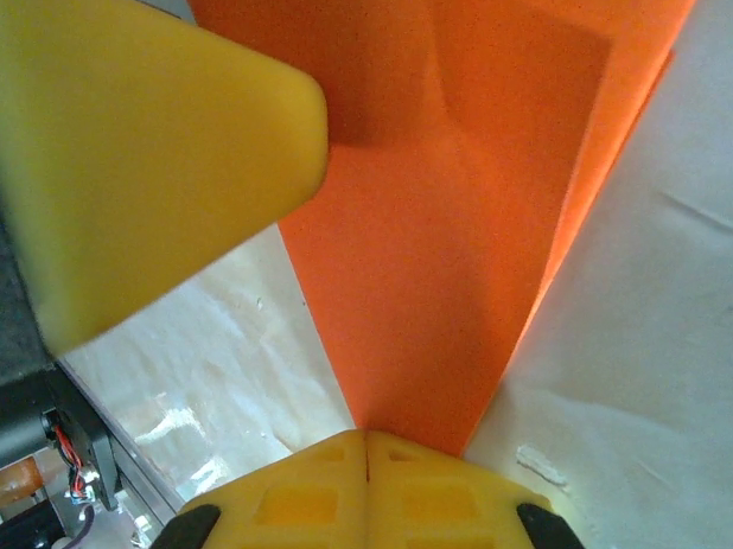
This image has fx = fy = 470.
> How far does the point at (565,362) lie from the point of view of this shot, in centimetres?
6.0 centimetres or so.
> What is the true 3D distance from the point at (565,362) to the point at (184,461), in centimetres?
Roughly 17.1 centimetres.
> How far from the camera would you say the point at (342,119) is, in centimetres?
About 7.1 centimetres.
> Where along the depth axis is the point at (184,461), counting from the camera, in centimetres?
I'd estimate 18.4 centimetres.
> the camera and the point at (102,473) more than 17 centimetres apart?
yes
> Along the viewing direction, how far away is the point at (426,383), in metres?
Approximately 0.076 metres.
